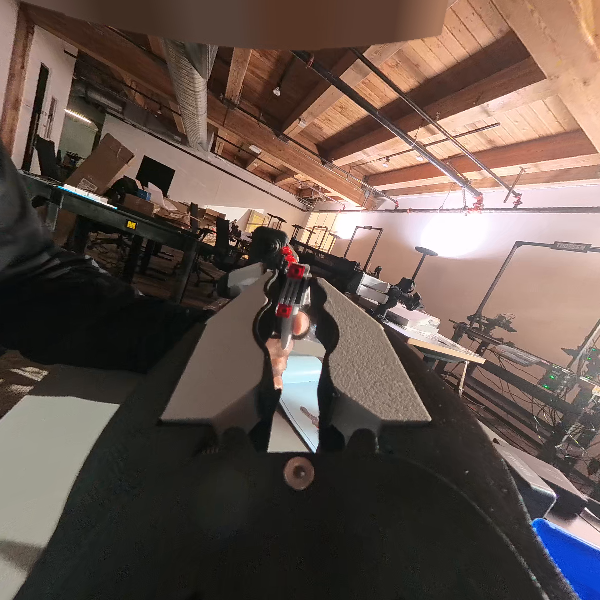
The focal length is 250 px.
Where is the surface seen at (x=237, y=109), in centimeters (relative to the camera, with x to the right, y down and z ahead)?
(-124.9, -377.3, 499.4)

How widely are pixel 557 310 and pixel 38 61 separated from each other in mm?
8582

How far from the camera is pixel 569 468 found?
2110 mm

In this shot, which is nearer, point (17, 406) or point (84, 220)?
point (17, 406)

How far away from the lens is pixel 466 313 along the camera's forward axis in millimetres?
3882

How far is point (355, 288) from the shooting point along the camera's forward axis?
1335mm

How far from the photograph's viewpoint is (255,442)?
25.8cm

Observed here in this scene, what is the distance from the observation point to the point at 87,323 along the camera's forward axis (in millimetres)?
280

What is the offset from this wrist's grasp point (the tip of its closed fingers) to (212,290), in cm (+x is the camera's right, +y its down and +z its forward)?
(-127.7, -11.9, 350.7)

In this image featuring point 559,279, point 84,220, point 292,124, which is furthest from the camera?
point 292,124

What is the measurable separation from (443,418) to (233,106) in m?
6.113

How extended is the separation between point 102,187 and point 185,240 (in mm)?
1066

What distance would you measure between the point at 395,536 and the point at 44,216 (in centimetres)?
206.8

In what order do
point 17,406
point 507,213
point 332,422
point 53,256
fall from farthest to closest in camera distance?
point 507,213, point 53,256, point 17,406, point 332,422

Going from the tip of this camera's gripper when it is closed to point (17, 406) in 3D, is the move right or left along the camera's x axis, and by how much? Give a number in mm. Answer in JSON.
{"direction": "left", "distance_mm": 231}

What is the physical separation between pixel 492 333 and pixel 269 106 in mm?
5446

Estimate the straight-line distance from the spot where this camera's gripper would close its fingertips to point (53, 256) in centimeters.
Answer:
32.3

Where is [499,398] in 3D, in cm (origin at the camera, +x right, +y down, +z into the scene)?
(216.3, 106.7, 273.3)

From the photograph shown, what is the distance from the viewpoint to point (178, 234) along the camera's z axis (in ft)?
5.410

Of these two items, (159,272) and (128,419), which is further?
(159,272)

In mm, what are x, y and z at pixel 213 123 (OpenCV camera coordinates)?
(-1705, -3487, 4968)

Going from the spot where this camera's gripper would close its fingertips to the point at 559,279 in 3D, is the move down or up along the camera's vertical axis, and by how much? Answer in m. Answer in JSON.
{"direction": "up", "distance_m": 0.226}

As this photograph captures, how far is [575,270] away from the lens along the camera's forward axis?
2911 millimetres

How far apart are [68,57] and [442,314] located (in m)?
8.291

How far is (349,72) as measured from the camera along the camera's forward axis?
2.936 meters

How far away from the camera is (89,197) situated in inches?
57.45

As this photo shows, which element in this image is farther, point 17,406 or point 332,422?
point 17,406
